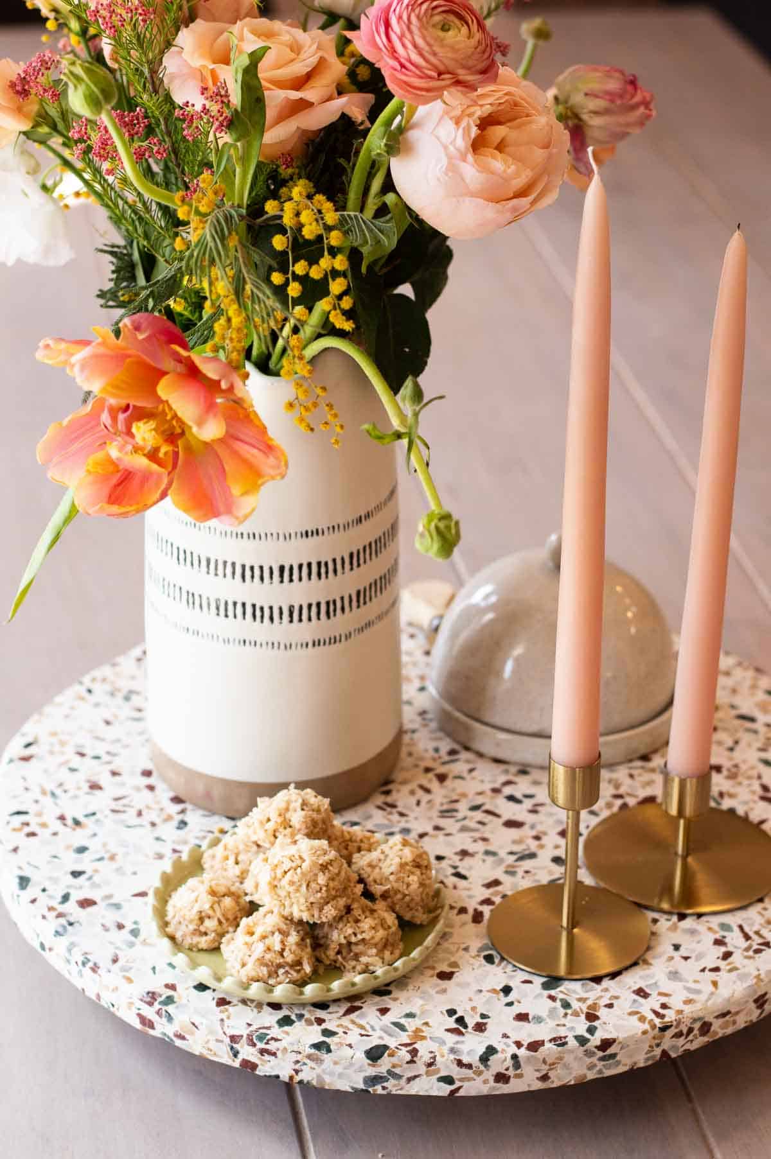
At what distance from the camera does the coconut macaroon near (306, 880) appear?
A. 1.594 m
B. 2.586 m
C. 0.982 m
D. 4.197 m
C

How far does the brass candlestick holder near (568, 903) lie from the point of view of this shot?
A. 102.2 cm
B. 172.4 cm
A

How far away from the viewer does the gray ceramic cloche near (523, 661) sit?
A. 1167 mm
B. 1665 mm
A

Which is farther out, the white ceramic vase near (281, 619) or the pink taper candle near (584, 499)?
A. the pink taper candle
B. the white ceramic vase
B

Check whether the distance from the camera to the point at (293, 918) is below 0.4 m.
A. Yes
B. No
B

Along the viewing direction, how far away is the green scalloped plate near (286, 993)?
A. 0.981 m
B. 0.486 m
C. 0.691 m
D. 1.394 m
A

